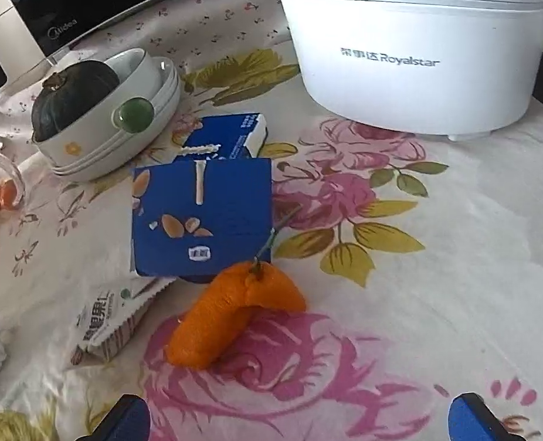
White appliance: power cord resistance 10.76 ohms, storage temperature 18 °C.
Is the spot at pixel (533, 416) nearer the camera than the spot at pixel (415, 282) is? yes
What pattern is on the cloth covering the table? It has pink flowers with yellow-green leaves on a pale background.
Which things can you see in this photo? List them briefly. Orange peel, blue boxes, small wrapped packet, stacked bowls, dark green squash, white appliance, tablecloth.
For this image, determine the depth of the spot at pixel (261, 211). roughly 21.0 centimetres
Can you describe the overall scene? A table covered with a patterned cloth holds an orange peel, blue boxes and a small wrapped packet. Stacked bowls with a dark green squash sit at the back left, and a white appliance stands at the back right. Dark tips, probably from a gripper, show at the bottom corners.
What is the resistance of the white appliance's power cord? The power cord's resistance is 10.76 ohms.
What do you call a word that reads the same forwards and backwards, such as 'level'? It is called a palindrome.
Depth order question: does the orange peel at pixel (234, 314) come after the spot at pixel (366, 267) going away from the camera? no
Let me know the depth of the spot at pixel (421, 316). roughly 17.0 centimetres
